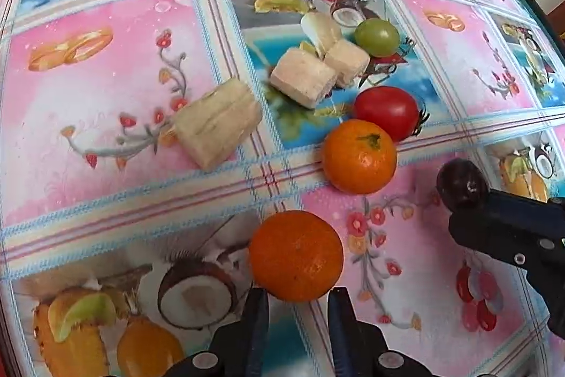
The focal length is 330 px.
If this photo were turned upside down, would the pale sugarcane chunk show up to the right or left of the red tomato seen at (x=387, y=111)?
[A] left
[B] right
B
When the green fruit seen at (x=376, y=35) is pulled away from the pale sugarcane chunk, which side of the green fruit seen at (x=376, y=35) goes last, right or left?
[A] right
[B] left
B
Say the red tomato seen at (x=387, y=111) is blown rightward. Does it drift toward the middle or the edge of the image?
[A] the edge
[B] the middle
A
